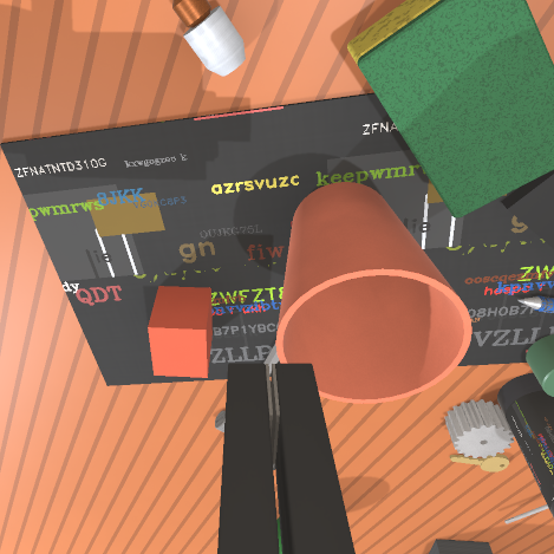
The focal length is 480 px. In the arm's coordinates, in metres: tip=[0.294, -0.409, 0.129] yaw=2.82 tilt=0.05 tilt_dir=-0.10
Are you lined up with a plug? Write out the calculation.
Plug: pixel (209, 32)
Going straight down, the gripper lands at: (264, 155)
Error right in the picture ≈ -0.026 m
Error up in the picture ≈ 0.066 m
Picture right, in the arm's axes = (cos(yaw), sin(yaw)) = (cos(2.82), sin(2.82)) = (-0.949, 0.316)
Picture up, in the arm's axes = (-sin(yaw), cos(yaw)) = (-0.316, -0.949)
Move = error right · picture right + error up · picture up = -0.026 · (-0.949, 0.316) + 0.066 · (-0.316, -0.949) = (0.004, -0.071) m
Goal = tip + move = (0.294, -0.409) + (0.004, -0.071) = (0.298, -0.480) m
Length of the move = √(0.004² + (-0.071)²) = 0.071 m
Lined up (within 0.02 m)? 0.071 ≥ 0.02, so no
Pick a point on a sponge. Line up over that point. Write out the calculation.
Sponge: pixel (465, 82)
Going straight down, the gripper lands at: (264, 155)
Error right in the picture ≈ 0.081 m
Error up in the picture ≈ 0.050 m
Picture right, in the arm's axes = (cos(yaw), sin(yaw)) = (cos(2.82), sin(2.82)) = (-0.949, 0.316)
Picture up, in the arm's axes = (-sin(yaw), cos(yaw)) = (-0.316, -0.949)
Move = error right · picture right + error up · picture up = 0.081 · (-0.949, 0.316) + 0.050 · (-0.316, -0.949) = (-0.093, -0.022) m
Goal = tip + move = (0.294, -0.409) + (-0.093, -0.022) = (0.201, -0.431) m
Length of the move = √((-0.093)² + (-0.022)²) = 0.096 m
Lined up before moving (within 0.02 m)? 0.096 ≥ 0.02, so no
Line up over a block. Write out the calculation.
Block: pixel (181, 331)
Going straight down, the gripper lands at: (264, 155)
Error right in the picture ≈ -0.046 m
Error up in the picture ≈ -0.097 m
Picture right, in the arm's axes = (cos(yaw), sin(yaw)) = (cos(2.82), sin(2.82)) = (-0.949, 0.316)
Picture up, in the arm's axes = (-sin(yaw), cos(yaw)) = (-0.316, -0.949)
Move = error right · picture right + error up · picture up = -0.046 · (-0.949, 0.316) + (-0.097) · (-0.316, -0.949) = (0.074, 0.078) m
Goal = tip + move = (0.294, -0.409) + (0.074, 0.078) = (0.368, -0.331) m
Length of the move = √(0.074² + 0.078²) = 0.108 m
Lined up before moving (within 0.02 m)? 0.108 ≥ 0.02, so no
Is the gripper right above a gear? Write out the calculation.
Gear: pixel (478, 429)
Going straight down, the gripper lands at: (264, 155)
Error right in the picture ≈ 0.162 m
Error up in the picture ≈ -0.204 m
Picture right, in the arm's axes = (cos(yaw), sin(yaw)) = (cos(2.82), sin(2.82)) = (-0.949, 0.316)
Picture up, in the arm's axes = (-sin(yaw), cos(yaw)) = (-0.316, -0.949)
Move = error right · picture right + error up · picture up = 0.162 · (-0.949, 0.316) + (-0.204) · (-0.316, -0.949) = (-0.089, 0.245) m
Goal = tip + move = (0.294, -0.409) + (-0.089, 0.245) = (0.205, -0.164) m
Length of the move = √((-0.089)² + 0.245²) = 0.261 m
Lined up (within 0.02 m)? 0.261 ≥ 0.02, so no
